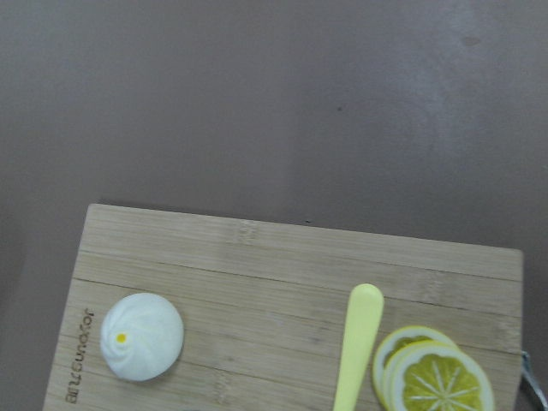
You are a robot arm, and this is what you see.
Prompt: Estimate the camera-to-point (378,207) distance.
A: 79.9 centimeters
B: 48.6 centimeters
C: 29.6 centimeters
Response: C

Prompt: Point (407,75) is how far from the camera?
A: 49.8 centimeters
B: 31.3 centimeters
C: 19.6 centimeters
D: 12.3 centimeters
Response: B

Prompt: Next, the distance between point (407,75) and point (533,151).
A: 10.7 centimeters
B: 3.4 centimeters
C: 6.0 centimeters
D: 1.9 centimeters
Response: A

